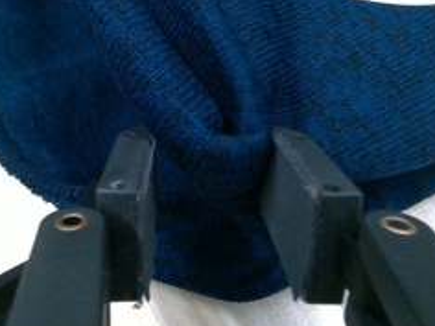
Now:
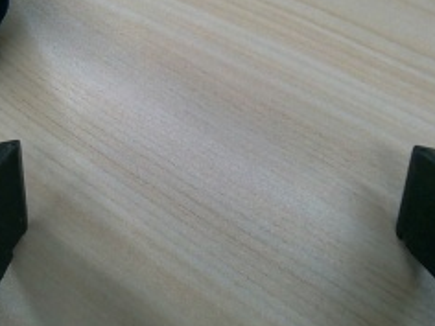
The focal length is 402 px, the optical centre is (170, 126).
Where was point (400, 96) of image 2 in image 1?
out of view
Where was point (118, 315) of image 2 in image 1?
out of view
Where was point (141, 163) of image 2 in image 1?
out of view
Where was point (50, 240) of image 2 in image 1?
out of view
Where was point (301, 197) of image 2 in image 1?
out of view
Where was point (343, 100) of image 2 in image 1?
out of view
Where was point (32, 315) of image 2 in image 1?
out of view
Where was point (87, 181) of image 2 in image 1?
out of view
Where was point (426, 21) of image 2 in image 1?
out of view
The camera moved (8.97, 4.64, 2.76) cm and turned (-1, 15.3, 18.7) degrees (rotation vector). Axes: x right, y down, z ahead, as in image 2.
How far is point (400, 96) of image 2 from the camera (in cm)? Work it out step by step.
Same point in image 1: out of view, so can't triangulate
Estimated depth ≈ 11.9 cm
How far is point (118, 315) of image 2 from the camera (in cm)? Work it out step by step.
Same point in image 1: out of view, so can't triangulate
Estimated depth ≈ 9.2 cm
